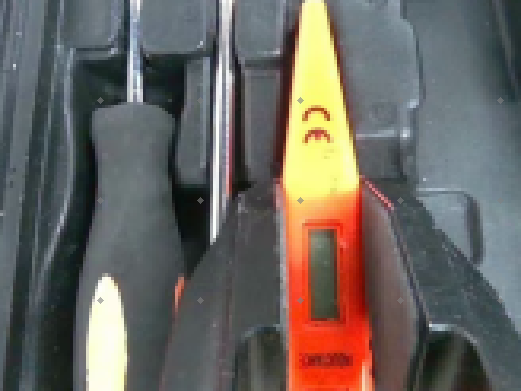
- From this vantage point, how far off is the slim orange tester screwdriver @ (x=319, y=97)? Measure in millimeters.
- 97mm
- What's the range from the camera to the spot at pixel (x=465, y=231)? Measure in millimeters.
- 116mm
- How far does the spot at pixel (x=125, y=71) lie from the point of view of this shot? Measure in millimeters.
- 119mm
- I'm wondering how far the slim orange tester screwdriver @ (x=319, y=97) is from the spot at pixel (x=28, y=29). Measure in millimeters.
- 70mm
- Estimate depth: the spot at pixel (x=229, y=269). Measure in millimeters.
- 71mm
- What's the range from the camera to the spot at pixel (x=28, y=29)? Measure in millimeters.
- 111mm
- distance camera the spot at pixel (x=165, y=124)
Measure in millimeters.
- 111mm
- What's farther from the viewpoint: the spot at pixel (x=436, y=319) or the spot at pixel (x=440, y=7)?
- The spot at pixel (x=440, y=7)
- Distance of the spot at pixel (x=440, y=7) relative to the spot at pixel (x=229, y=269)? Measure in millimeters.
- 100mm
